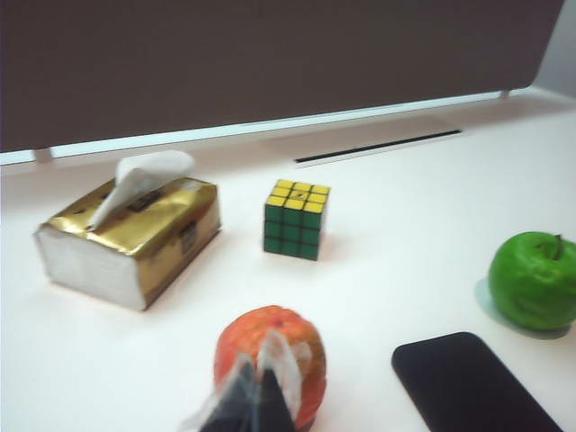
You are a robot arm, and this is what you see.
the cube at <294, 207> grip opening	6 centimetres
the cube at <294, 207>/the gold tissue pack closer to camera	the gold tissue pack
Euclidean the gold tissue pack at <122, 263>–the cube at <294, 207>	16 centimetres
